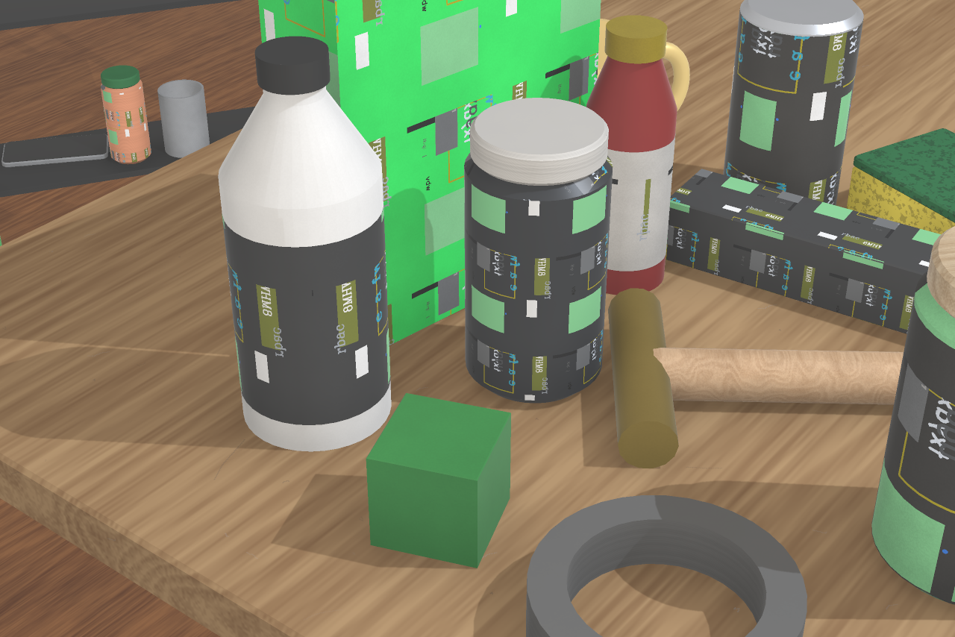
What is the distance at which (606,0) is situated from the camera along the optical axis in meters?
1.148

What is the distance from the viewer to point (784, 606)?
0.564 meters

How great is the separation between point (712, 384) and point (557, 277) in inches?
3.65

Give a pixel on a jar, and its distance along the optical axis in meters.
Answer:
[536, 248], 0.659 meters

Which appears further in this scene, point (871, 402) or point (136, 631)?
point (136, 631)

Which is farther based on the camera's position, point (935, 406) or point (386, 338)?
point (386, 338)

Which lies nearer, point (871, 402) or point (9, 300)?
point (871, 402)

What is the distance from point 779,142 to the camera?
0.821m

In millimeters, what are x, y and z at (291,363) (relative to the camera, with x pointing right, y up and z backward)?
(-81, -20, -655)

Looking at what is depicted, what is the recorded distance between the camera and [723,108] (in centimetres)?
98.6

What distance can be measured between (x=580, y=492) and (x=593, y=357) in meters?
0.078

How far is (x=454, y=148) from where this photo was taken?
28.59 inches

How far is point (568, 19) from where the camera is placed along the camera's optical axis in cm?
74.5

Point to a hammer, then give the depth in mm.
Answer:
(721, 377), 696 mm

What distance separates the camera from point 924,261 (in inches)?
29.51

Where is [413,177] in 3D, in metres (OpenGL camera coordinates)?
(-0.030, 0.067, -0.715)

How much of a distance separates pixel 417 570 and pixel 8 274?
32.7 cm

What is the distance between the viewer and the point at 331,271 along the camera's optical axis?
2.075ft

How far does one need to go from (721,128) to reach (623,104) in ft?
0.785
